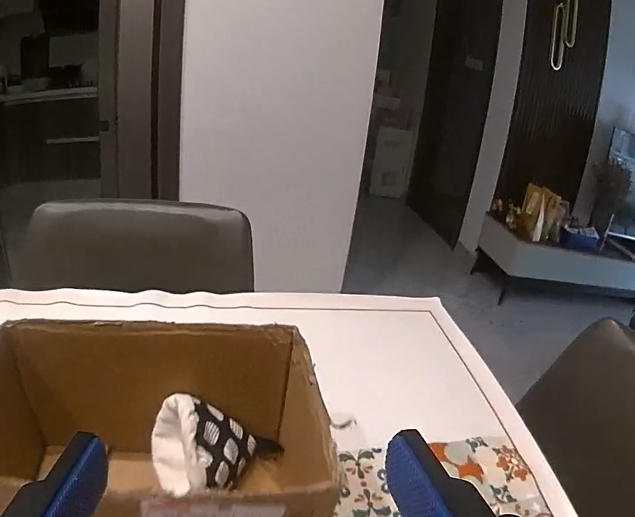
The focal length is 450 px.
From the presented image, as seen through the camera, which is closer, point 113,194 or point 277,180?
point 277,180

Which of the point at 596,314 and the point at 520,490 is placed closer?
the point at 520,490

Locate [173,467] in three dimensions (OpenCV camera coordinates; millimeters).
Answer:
(-110, 163, 310)

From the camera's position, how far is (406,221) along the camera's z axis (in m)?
3.253

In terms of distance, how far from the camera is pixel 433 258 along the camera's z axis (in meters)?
2.737

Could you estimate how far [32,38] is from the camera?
8.889ft

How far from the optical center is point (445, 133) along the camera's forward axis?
10.150ft

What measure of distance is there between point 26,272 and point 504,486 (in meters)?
0.710

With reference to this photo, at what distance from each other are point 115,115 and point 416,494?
1.618 meters

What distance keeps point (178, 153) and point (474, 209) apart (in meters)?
1.963

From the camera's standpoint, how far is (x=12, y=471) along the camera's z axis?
252 millimetres

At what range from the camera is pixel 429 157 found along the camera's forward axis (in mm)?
3309

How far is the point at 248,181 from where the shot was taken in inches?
55.06

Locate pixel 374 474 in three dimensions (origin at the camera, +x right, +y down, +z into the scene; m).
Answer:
(0.060, 0.201, 0.387)

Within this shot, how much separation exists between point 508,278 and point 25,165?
3.397 metres

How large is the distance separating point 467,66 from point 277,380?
9.785 ft

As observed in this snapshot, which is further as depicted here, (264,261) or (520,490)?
(264,261)

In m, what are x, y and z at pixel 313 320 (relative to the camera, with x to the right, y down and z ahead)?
(-0.005, 0.084, 0.608)

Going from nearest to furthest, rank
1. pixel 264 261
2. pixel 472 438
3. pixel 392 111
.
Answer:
1. pixel 472 438
2. pixel 264 261
3. pixel 392 111

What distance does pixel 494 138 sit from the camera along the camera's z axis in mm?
2450

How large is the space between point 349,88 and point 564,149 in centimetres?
176.9

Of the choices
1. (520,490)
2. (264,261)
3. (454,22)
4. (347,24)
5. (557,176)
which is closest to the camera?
(520,490)

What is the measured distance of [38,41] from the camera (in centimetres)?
273.2
